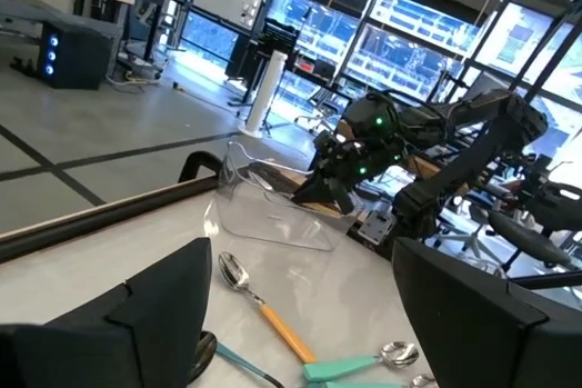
Input: Does pointing the jaws straight at the spoon at (233, 271) require an upward or a downward shift in the gripper camera image?
A) down
B) up
Output: A
Input: Estimate the distance from the camera to the blue handle at (223, 350).
A) 1452 millimetres
B) 389 millimetres
C) 2805 millimetres
D) 752 millimetres
Output: B
Input: Would the gripper have to move left or right to meet the blue handle at (223, 350)?
A) left
B) right
Output: A
Input: Along the line the hand is pointing, how far ahead of the fingertips does the spoon at (233, 271) lie?
A) 207 millimetres
B) 328 millimetres
Output: B
Input: In this camera frame, is the blue handle at (223, 350) above or below where the gripper is pointing, i.e. should it move up or down?
A) up
B) down
Output: B
Input: For alignment with the spoon at (233, 271), what lateral step should the arm take?
A) 61 millimetres to the right
B) 61 millimetres to the left
Output: B
